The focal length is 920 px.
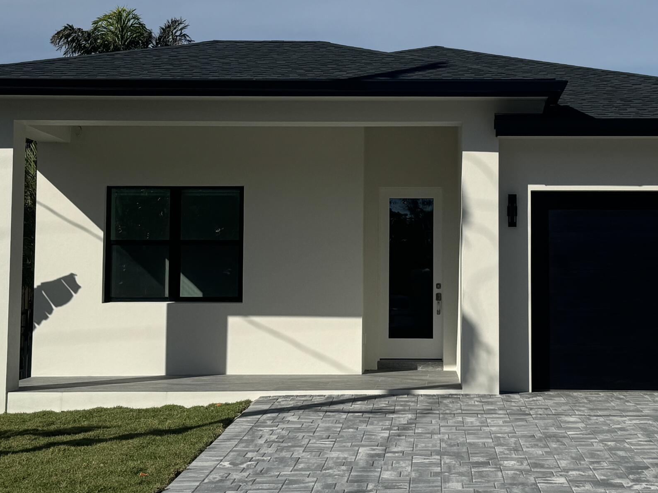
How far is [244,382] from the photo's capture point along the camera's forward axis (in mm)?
12556

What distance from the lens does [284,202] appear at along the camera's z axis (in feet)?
43.5

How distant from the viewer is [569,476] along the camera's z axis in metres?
7.24

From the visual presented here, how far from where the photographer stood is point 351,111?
37.2 feet

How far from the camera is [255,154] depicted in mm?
13331

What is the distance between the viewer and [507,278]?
11.4 m

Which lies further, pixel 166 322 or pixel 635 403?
pixel 166 322

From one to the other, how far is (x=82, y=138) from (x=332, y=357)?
15.8ft

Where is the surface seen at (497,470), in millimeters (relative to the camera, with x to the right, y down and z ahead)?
(1369, 1823, 7483)

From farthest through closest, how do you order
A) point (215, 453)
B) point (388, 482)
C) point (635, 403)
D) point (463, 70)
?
point (463, 70) → point (635, 403) → point (215, 453) → point (388, 482)

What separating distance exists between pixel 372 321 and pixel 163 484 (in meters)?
6.89

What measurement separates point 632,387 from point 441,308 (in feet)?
11.3

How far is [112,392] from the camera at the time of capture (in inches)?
466

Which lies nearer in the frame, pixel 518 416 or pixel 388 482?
pixel 388 482

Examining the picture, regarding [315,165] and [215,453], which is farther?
[315,165]

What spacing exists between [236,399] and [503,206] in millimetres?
4064

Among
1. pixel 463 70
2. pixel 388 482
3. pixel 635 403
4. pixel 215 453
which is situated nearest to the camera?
pixel 388 482

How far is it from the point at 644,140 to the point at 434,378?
419cm

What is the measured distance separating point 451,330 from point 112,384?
16.1 ft

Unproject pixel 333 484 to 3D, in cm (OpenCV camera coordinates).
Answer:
(5, 183, 720)

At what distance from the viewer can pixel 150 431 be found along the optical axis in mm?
9743

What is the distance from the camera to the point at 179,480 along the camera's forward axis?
7.52 metres

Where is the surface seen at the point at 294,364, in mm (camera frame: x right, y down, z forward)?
(-474, 1659, 13247)
